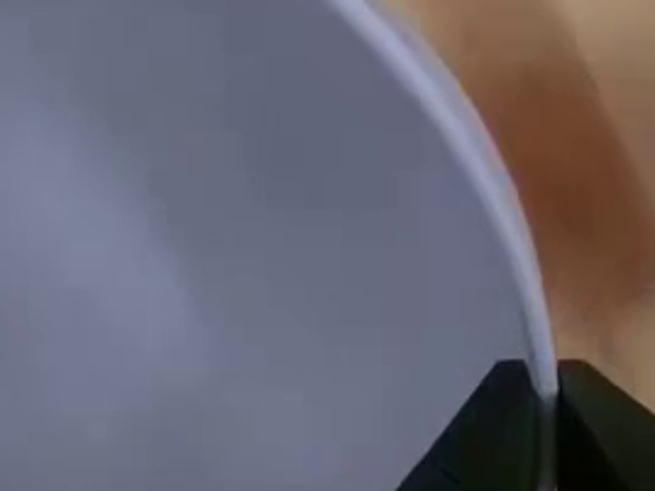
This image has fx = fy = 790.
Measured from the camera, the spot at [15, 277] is 15 cm away.
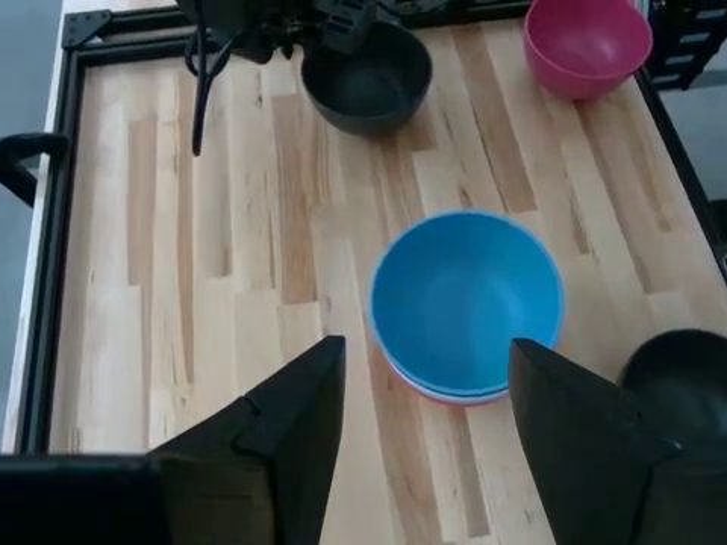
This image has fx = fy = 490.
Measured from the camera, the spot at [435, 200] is 58 cm away.
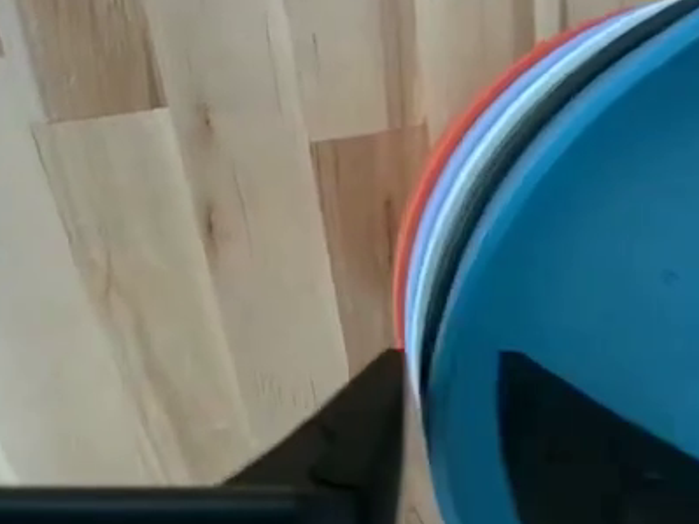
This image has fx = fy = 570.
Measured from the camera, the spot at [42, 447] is 23 cm away.
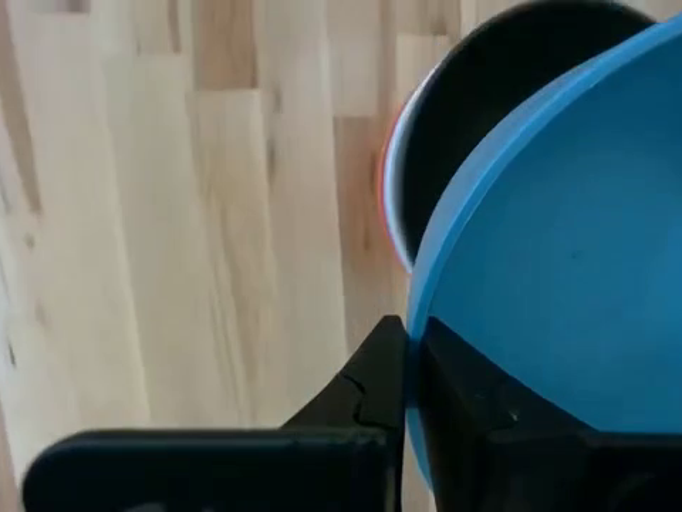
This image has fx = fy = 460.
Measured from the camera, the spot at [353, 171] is 31 cm away.
